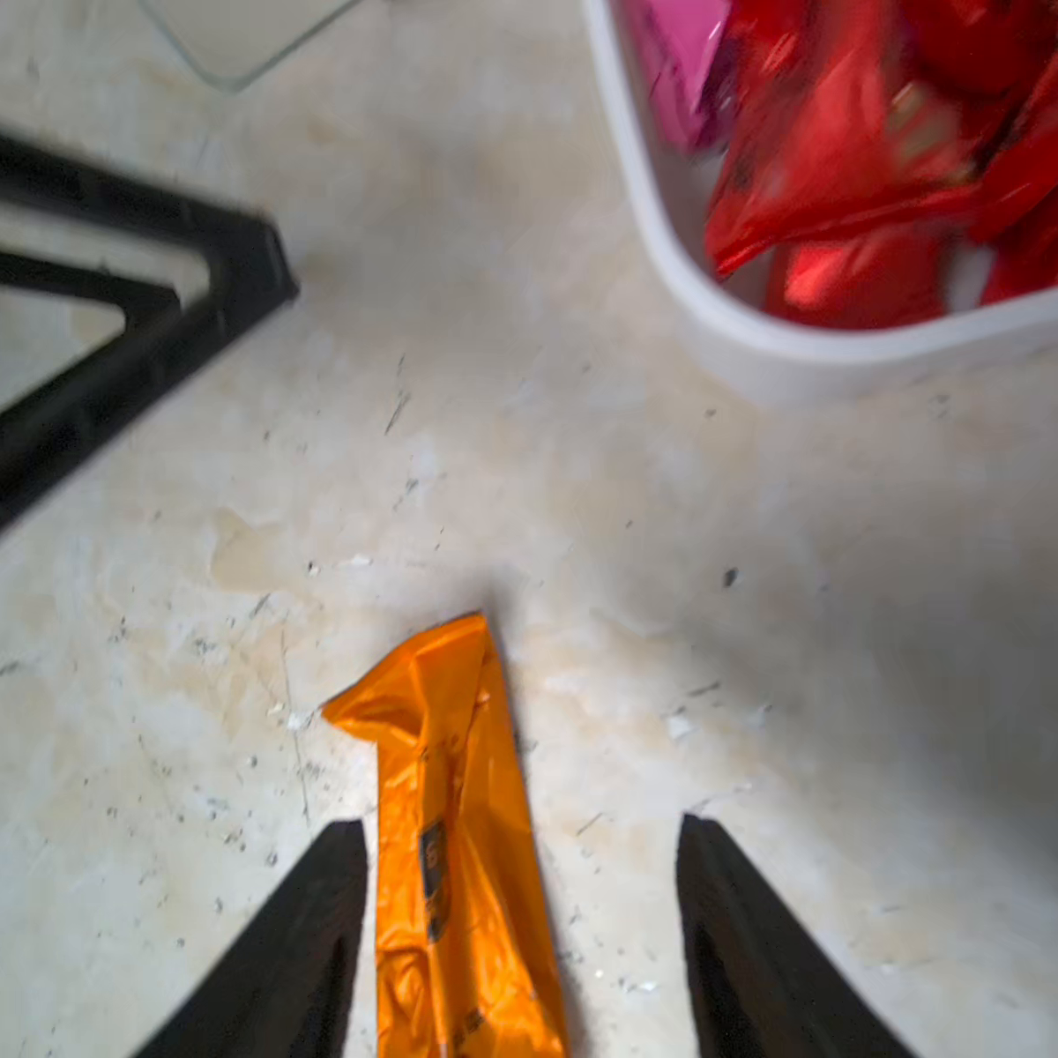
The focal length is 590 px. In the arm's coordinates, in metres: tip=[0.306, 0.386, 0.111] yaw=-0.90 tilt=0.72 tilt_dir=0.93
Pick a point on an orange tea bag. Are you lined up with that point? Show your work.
Orange tea bag: at (467, 972)
Where the gripper would land if lowered vertically: (565, 763)
Offset right in the image ≈ -0.025 m
Offset up in the image ≈ -0.048 m
Image right, in the arm's axes = (cos(yaw), sin(yaw)) = (cos(-0.90), sin(-0.90)) = (0.622, -0.783)
Image up, in the arm's axes = (-sin(yaw), cos(yaw)) = (0.783, 0.622)
Move = offset right × image right + offset up × image up = -0.025 × (0.622, -0.783) + (-0.048) × (0.783, 0.622) = (-0.053, -0.010) m
New position = tip + move = (0.306, 0.386) + (-0.053, -0.010) = (0.253, 0.376) m
Distance to move = √((-0.053)² + (-0.010)²) = 0.054 m
Lined up (within 0.02 m)? 0.054 ≥ 0.02, so no
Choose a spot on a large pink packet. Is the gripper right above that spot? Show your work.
Large pink packet: at (666, 68)
Where the gripper would land if lowered vertically: (565, 763)
Offset right in the image ≈ 0.038 m
Offset up in the image ≈ 0.186 m
Image right, in the arm's axes = (cos(yaw), sin(yaw)) = (cos(-0.90), sin(-0.90)) = (0.622, -0.783)
Image up, in the arm's axes = (-sin(yaw), cos(yaw)) = (0.783, 0.622)
Move = offset right × image right + offset up × image up = 0.038 × (0.622, -0.783) + 0.186 × (0.783, 0.622) = (0.169, 0.086) m
New position = tip + move = (0.306, 0.386) + (0.169, 0.086) = (0.475, 0.472) m
Distance to move = √(0.169² + 0.086²) = 0.190 m
Lined up (within 0.02 m)? 0.190 ≥ 0.02, so no
